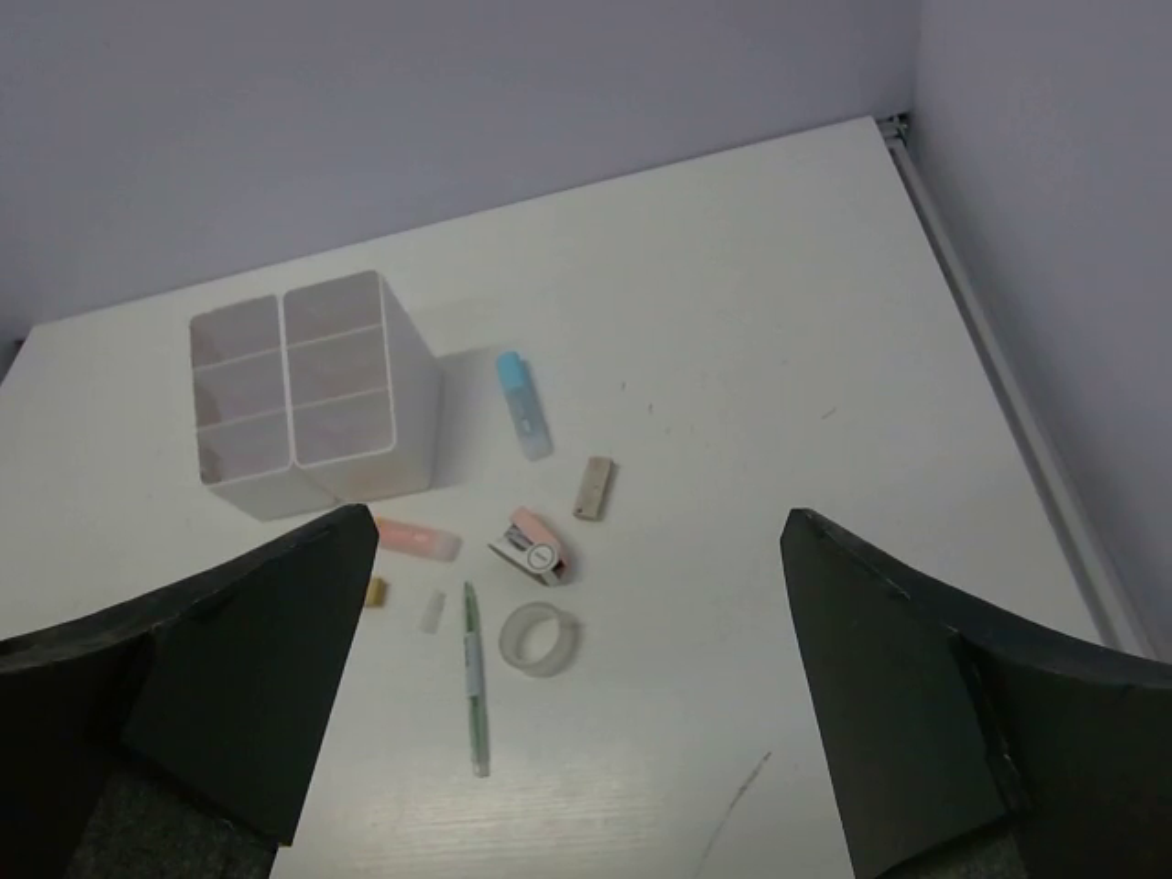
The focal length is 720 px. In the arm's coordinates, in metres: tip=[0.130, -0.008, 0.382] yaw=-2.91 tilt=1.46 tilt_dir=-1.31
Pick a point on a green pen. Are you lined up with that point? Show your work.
Green pen: pixel (473, 651)
Where the gripper would land, going straight down: (757, 784)
Offset right in the picture ≈ -0.200 m
Offset up in the picture ≈ 0.098 m
Picture right, in the arm's axes = (cos(yaw), sin(yaw)) = (cos(-2.91), sin(-2.91)) = (-0.973, -0.230)
Picture up, in the arm's axes = (-sin(yaw), cos(yaw)) = (0.230, -0.973)
Move = offset right * picture right + offset up * picture up = -0.200 * (-0.973, -0.230) + 0.098 * (0.230, -0.973) = (0.217, -0.049) m
Goal = tip + move = (0.130, -0.008) + (0.217, -0.049) = (0.347, -0.057) m
Distance to move = sqrt(0.217^2 + (-0.049)^2) = 0.222 m
Lined up (within 0.02 m)? 0.222 >= 0.02, so no
